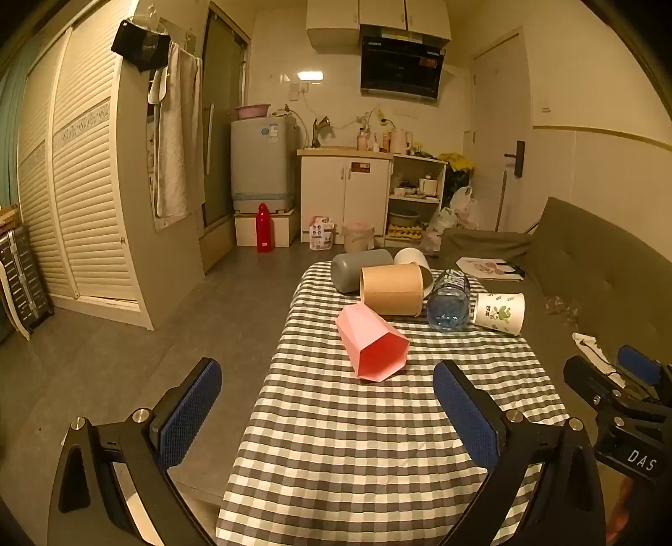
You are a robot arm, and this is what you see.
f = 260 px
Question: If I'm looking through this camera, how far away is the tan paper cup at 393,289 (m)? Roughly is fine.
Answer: Roughly 0.36 m.

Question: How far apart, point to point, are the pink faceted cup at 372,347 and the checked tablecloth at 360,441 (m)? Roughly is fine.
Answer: approx 0.10 m

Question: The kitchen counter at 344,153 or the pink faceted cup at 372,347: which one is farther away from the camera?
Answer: The kitchen counter, I'd say.

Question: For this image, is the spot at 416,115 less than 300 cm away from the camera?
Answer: yes

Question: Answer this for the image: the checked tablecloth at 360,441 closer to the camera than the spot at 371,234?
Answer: yes

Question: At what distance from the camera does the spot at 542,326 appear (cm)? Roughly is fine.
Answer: Maybe 68 cm.

